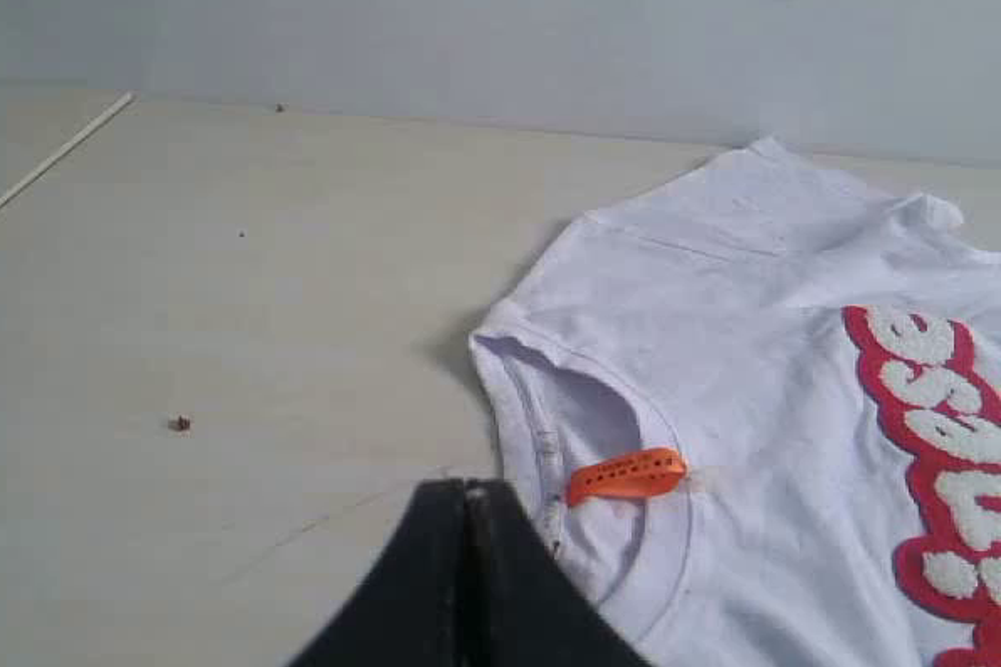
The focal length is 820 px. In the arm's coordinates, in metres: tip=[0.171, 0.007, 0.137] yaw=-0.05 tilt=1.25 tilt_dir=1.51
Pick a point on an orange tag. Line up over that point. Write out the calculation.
Orange tag: at (627, 476)
Spot straight below the gripper: below the image
Gap right in the image ≈ 0.072 m
Gap up in the image ≈ 0.148 m
Image right, in the arm's axes = (cos(yaw), sin(yaw)) = (cos(-0.05), sin(-0.05)) = (0.999, -0.050)
Image up, in the arm's axes = (-sin(yaw), cos(yaw)) = (0.050, 0.999)
Move = gap right * image right + gap up * image up = 0.072 * (0.999, -0.050) + 0.148 * (0.050, 0.999) = (0.079, 0.144) m
Target = tip + move = (0.171, 0.007) + (0.079, 0.144) = (0.250, 0.151) m
Length of the move = sqrt(0.079^2 + 0.144^2) = 0.164 m
Lined up before the move (within 0.02 m)? 0.164 >= 0.02, so no
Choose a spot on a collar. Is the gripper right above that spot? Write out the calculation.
Collar: at (514, 400)
Spot straight below the gripper: below the image
Gap right in the image ≈ 0.032 m
Gap up in the image ≈ 0.209 m
Image right, in the arm's axes = (cos(yaw), sin(yaw)) = (cos(-0.05), sin(-0.05)) = (0.999, -0.050)
Image up, in the arm's axes = (-sin(yaw), cos(yaw)) = (0.050, 0.999)
Move = gap right * image right + gap up * image up = 0.032 * (0.999, -0.050) + 0.209 * (0.050, 0.999) = (0.042, 0.207) m
Target = tip + move = (0.171, 0.007) + (0.042, 0.207) = (0.213, 0.214) m
Length of the move = sqrt(0.042^2 + 0.207^2) = 0.211 m
Lined up (within 0.02 m)? 0.211 >= 0.02, so no
